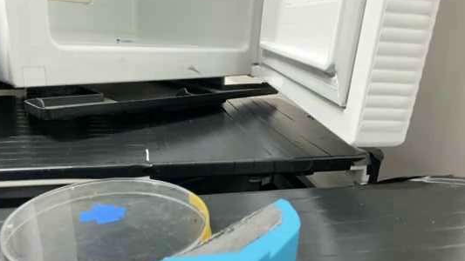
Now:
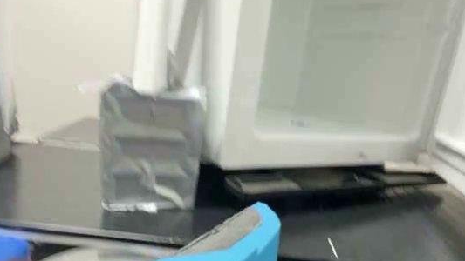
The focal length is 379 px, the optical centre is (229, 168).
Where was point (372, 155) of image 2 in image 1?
[204, 69]
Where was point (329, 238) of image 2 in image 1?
[147, 148]
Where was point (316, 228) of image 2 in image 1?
[136, 141]
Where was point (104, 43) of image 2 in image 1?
out of view
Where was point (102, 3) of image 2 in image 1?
out of view
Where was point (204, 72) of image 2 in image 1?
out of view
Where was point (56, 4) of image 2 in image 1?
out of view
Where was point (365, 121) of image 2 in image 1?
[203, 39]
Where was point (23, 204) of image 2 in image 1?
out of view
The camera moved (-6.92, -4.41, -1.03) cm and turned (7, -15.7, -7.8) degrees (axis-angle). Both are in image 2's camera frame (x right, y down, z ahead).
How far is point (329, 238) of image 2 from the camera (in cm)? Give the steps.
Match in image 1: (147, 148)
Lens distortion: small
With the camera's turn undone = (147, 148) rotated by (-7, 15.7, 7.8) degrees = (252, 191)
Shift in x = 252 − 329 = -77 px
Pixels from centre = 252 − 229 = 23 px
Depth = (focal length × move right − pixels from centre × move ahead) ÷ shift = (379 × (-6.92) − 23 × (-1.03)) ÷ (-77) = (-2622.68 − (-23.69)) ÷ (-77) = -2598.99 ÷ (-77) = 33.8 cm
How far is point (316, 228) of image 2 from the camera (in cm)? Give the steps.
Match in image 1: (136, 141)
Lens distortion: small
With the camera's turn undone = (136, 141) rotated by (-7, 15.7, 7.8) degrees = (243, 183)
Shift in x = 243 − 316 = -73 px
Pixels from centre = 243 − 229 = 14 px
Depth = (focal length × move right − pixels from centre × move ahead) ÷ shift = (379 × (-6.92) − 14 × (-1.03)) ÷ (-73) = (-2622.68 − (-14.42)) ÷ (-73) = -2608.26 ÷ (-73) = 35.7 cm
